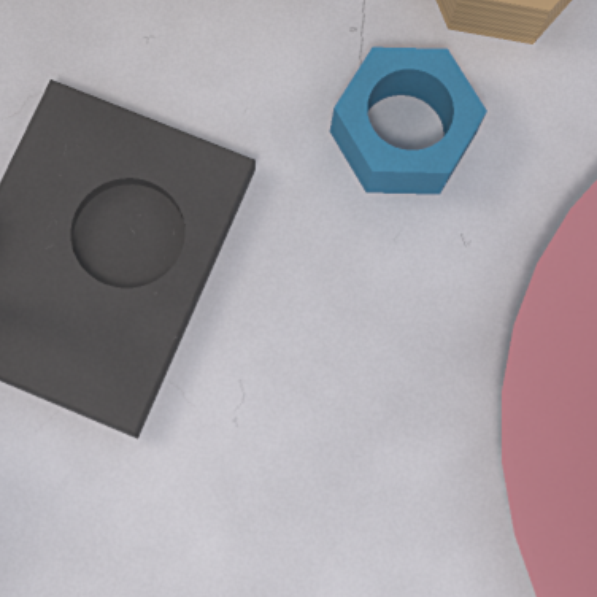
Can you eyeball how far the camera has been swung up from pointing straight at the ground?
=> 14°
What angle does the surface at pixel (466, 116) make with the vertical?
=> 90°
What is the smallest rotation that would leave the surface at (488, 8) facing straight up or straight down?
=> 90°
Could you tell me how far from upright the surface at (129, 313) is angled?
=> 90°
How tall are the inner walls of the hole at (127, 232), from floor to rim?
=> 0.5 centimeters
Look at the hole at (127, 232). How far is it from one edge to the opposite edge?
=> 2.8 centimeters
